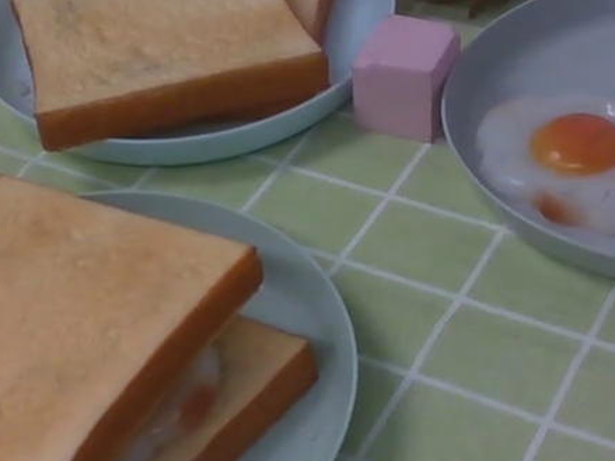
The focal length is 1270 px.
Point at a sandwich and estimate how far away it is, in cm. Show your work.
Position in the image: (170, 45)
Edge pixels: (29, 67), (294, 10)
Size in pixels = √((294 - 29)² + (67 - 10)²) = 271 px
Real size ≈ 11.0 cm
Distance from the camera = focal length × real size / size in pixels = 1270 × 11.0 / 271 = 51.5 cm
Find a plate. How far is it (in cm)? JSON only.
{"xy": [612, 38], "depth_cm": 55.0}
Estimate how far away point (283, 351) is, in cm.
40.7
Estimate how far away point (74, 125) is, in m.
0.49
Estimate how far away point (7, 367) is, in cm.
37.9
